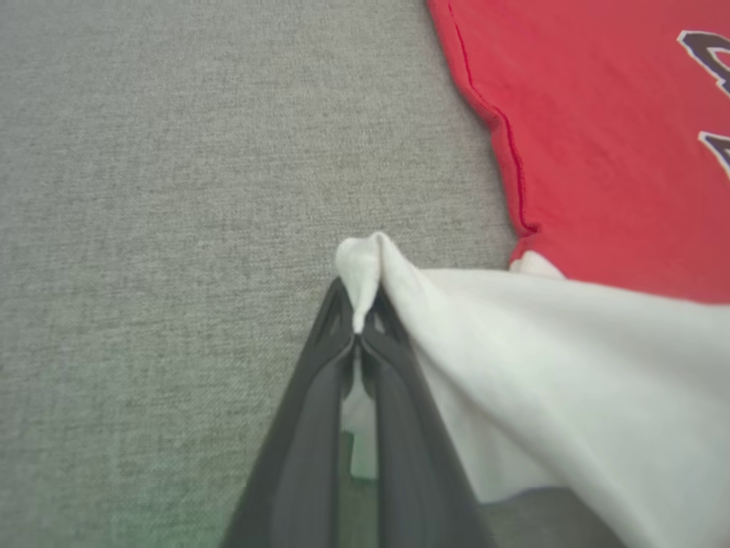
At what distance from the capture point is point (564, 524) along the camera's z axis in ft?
0.281

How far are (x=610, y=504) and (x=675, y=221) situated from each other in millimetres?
89

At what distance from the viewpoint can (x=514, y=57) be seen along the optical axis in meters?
0.155

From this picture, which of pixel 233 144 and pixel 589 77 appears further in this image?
pixel 589 77

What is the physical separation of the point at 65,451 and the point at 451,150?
13.6 cm

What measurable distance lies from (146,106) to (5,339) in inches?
3.45

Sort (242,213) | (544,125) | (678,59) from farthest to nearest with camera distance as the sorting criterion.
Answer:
(678,59), (544,125), (242,213)

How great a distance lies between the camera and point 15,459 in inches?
2.94

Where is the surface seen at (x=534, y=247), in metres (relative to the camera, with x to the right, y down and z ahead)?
(0.048, -0.008, 0.108)

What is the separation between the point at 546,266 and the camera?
0.106m

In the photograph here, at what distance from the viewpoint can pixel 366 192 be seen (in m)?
0.116

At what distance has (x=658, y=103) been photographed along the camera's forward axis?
0.490 feet

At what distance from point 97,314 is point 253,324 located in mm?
40

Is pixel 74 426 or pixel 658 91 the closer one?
pixel 74 426

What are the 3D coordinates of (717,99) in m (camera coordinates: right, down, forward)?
(0.150, -0.074, 0.155)

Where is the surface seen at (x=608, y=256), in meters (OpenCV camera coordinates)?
(0.071, -0.005, 0.111)

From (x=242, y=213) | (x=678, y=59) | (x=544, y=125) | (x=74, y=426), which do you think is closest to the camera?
(x=74, y=426)

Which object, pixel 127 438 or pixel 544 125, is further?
pixel 544 125

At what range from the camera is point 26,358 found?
0.084 meters

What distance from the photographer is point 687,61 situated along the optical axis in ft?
0.553

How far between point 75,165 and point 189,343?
7.4cm

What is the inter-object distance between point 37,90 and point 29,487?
137 mm

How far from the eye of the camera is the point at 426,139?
0.130 meters
